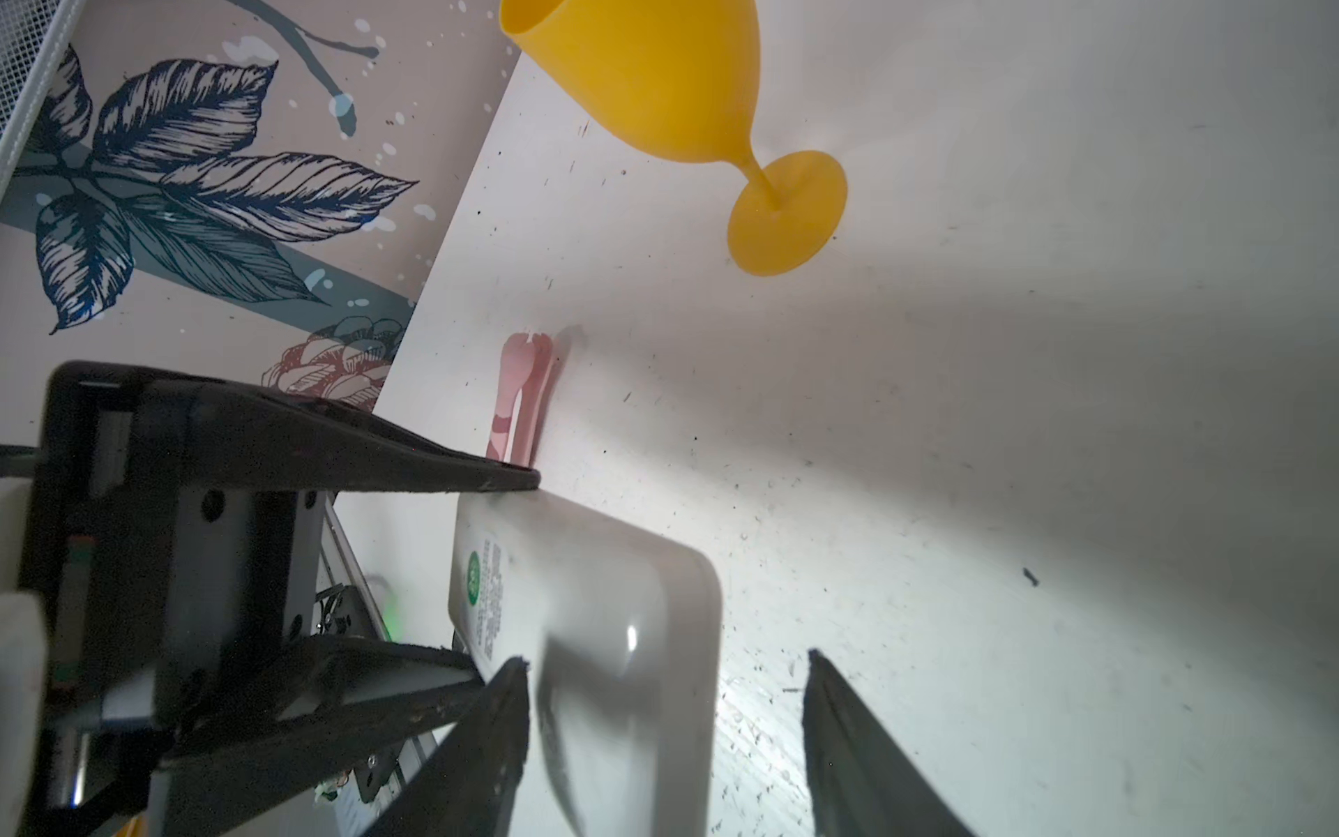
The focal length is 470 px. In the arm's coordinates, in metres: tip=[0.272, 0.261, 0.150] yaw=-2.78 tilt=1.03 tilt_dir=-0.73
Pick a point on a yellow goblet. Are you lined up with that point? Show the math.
Yellow goblet: pixel (653, 62)
Spot straight below the gripper: (662, 679)
Error right in the image ≈ -0.002 m
Error up in the image ≈ 0.176 m
Image right, in the arm's axes = (cos(yaw), sin(yaw)) = (cos(-2.78), sin(-2.78)) = (-0.935, -0.354)
Image up, in the arm's axes = (-sin(yaw), cos(yaw)) = (0.354, -0.935)
Move = error right * image right + error up * image up = -0.002 * (-0.935, -0.354) + 0.176 * (0.354, -0.935) = (0.064, -0.164) m
Goal = tip + move = (0.272, 0.261) + (0.064, -0.164) = (0.336, 0.097) m
Distance to move = sqrt(0.064^2 + (-0.164)^2) = 0.176 m
Lined up (within 0.02 m)? 0.176 >= 0.02, so no
